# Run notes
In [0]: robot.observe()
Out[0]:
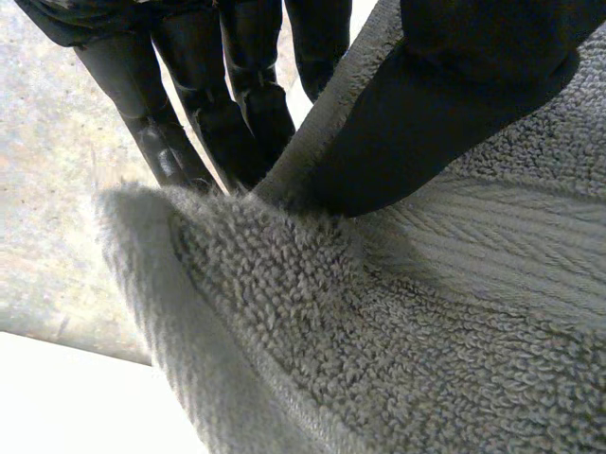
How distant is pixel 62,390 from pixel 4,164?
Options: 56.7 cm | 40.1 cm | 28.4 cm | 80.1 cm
28.4 cm
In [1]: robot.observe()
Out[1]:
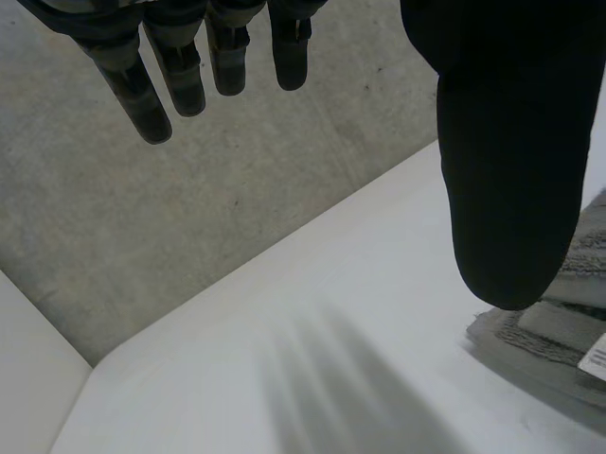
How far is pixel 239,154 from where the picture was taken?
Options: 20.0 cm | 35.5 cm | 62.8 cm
62.8 cm
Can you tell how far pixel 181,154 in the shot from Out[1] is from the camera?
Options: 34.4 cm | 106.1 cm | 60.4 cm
60.4 cm
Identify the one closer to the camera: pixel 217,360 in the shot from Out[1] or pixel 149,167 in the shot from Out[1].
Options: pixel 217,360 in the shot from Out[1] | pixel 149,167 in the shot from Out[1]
pixel 217,360 in the shot from Out[1]
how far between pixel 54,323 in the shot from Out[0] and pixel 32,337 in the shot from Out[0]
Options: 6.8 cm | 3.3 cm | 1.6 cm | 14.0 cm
3.3 cm
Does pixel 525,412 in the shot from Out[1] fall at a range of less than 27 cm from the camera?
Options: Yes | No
Yes
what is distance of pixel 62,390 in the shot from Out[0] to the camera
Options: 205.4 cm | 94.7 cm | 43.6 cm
43.6 cm
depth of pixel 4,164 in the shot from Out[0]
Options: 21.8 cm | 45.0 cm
45.0 cm
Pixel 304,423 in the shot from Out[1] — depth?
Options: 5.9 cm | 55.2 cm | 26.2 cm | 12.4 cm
26.2 cm
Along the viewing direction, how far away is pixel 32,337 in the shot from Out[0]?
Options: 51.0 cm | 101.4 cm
51.0 cm
